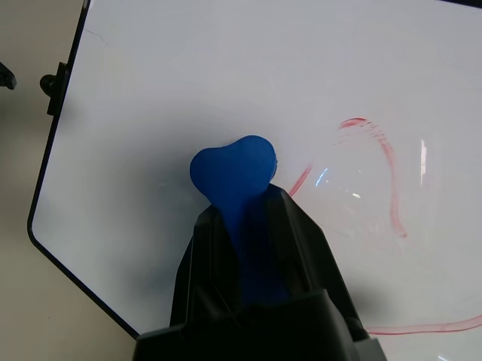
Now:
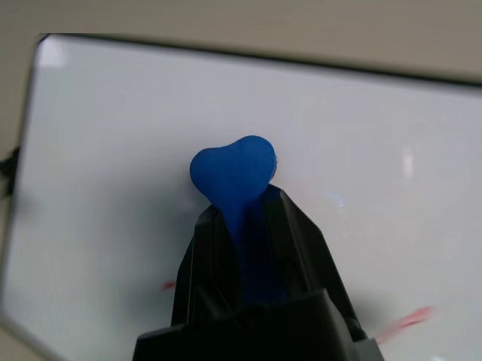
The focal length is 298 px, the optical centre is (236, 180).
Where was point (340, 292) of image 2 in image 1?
on the gripper
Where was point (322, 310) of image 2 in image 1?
on the gripper
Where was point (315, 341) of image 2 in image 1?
on the gripper
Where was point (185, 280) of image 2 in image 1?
on the gripper
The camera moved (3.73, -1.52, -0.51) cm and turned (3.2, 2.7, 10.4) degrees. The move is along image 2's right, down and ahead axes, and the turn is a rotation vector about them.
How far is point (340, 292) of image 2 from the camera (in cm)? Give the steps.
Match in image 1: it moves with the camera, so can't triangulate
Depth ≈ 7.9 cm
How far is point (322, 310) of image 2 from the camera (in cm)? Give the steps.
Match in image 1: it moves with the camera, so can't triangulate
Depth ≈ 6.2 cm
